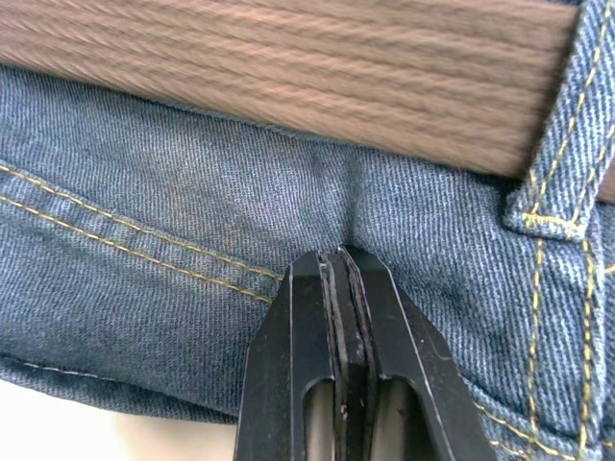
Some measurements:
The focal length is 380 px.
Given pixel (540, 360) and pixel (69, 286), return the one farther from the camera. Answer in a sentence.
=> Pixel (69, 286) is further.
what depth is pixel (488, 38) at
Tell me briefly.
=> About 69 mm from the camera.
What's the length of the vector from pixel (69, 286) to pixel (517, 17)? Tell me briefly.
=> Just about 117 mm.
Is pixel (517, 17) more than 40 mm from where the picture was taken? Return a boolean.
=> True
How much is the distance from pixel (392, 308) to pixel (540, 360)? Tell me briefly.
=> Close to 32 mm.
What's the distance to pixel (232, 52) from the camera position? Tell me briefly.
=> Roughly 81 mm from the viewpoint.
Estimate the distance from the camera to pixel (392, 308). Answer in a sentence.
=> It's about 68 mm away.
